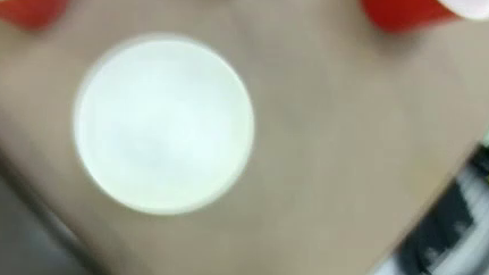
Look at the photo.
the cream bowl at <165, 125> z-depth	24 centimetres
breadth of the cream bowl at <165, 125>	11 centimetres
